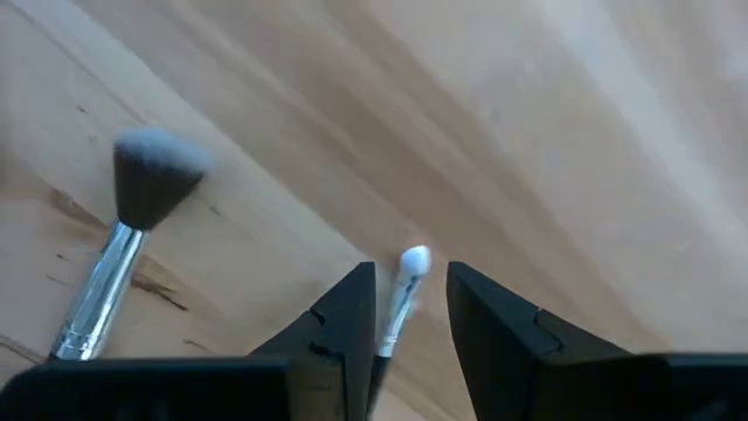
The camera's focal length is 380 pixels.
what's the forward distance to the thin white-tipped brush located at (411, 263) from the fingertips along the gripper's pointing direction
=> Around 15 millimeters.
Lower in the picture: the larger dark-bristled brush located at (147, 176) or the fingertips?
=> The fingertips.
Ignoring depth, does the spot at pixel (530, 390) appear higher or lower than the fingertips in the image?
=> Lower.
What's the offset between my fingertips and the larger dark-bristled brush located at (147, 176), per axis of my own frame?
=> 75 millimeters left, then 28 millimeters up, then 6 millimeters forward.
